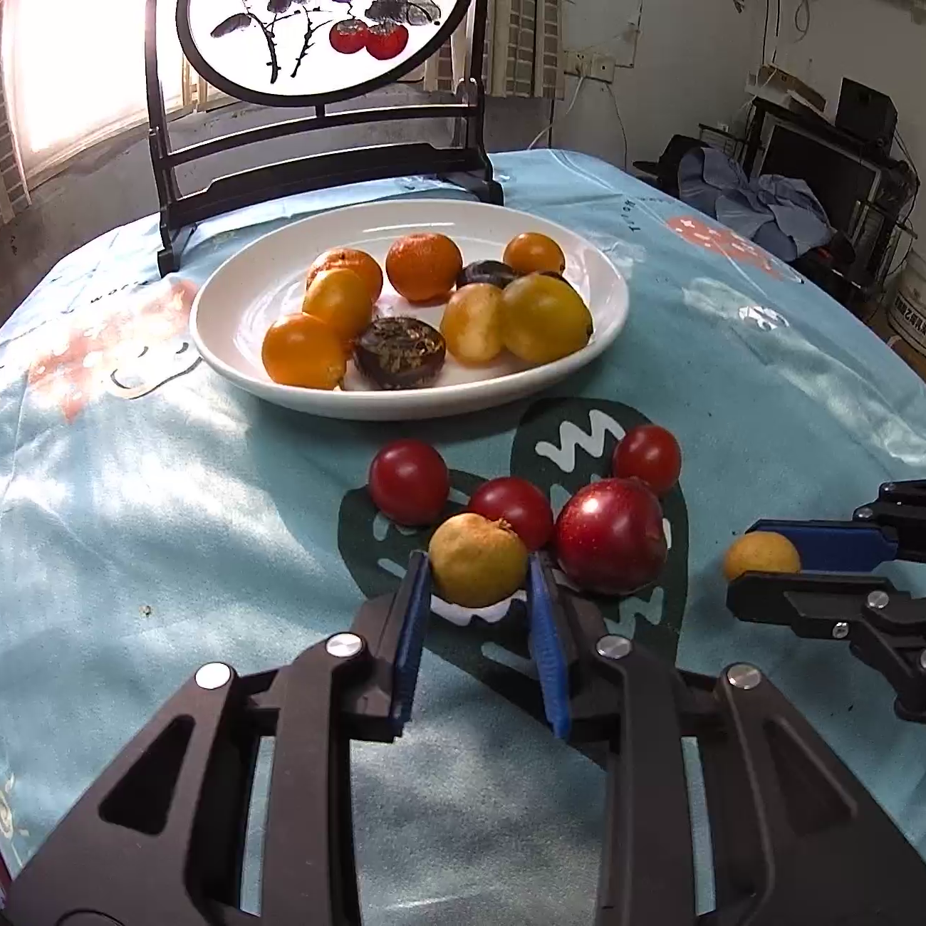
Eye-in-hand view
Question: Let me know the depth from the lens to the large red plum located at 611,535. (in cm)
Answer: That's 12.8cm.

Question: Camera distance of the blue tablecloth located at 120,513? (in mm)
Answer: The depth is 145mm.

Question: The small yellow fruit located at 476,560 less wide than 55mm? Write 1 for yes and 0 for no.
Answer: 1

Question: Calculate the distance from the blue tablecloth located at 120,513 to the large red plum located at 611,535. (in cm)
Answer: Looks like 20.0cm.

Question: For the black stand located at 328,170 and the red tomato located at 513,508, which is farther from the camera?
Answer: Looks like the black stand.

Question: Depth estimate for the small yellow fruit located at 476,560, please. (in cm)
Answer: The camera is 11.3cm from the small yellow fruit located at 476,560.

